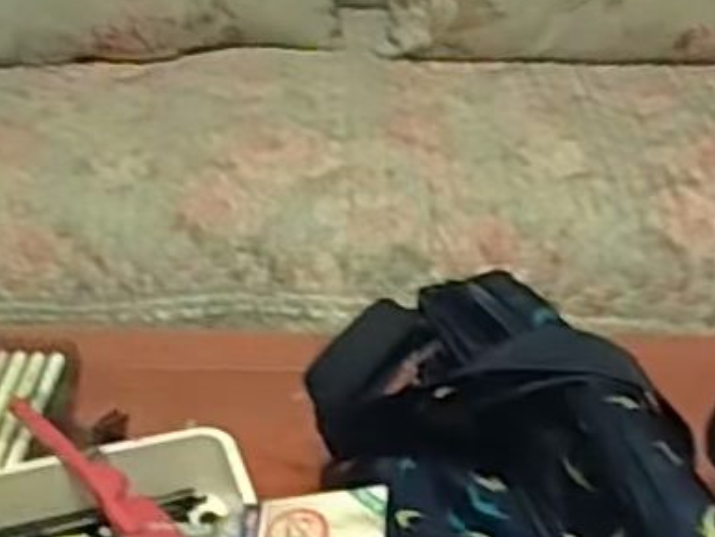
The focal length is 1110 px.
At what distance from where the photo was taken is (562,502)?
518mm

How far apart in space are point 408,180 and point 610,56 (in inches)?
17.62

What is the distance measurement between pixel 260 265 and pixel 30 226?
24.3 centimetres

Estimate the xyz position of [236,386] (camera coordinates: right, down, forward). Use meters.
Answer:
(-0.124, 0.120, 1.132)

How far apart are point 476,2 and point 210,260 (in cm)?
55.3

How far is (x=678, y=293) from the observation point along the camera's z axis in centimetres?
113.9

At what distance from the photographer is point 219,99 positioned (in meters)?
1.35

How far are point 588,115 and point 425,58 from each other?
0.27m

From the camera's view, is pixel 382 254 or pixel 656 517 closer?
pixel 656 517

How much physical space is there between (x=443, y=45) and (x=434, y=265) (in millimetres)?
468

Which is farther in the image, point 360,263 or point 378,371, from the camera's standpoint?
point 360,263

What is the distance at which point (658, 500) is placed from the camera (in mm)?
436

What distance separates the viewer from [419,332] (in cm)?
62.8

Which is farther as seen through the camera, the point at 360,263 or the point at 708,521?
the point at 360,263

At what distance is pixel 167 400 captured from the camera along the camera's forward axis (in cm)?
111.8

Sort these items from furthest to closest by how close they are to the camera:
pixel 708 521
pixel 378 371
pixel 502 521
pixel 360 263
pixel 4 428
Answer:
pixel 360 263 > pixel 4 428 > pixel 378 371 > pixel 502 521 > pixel 708 521

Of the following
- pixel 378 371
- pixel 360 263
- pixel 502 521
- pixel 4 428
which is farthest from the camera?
pixel 360 263

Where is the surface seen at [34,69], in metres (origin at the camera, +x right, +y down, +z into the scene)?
(-0.425, -0.264, 1.445)

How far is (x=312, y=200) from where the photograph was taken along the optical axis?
3.743 feet

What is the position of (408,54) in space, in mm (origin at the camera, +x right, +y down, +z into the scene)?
(62, -276, 1503)

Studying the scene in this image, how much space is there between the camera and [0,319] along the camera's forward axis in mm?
1125

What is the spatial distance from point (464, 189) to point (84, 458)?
26.05 inches

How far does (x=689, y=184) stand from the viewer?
1189 mm
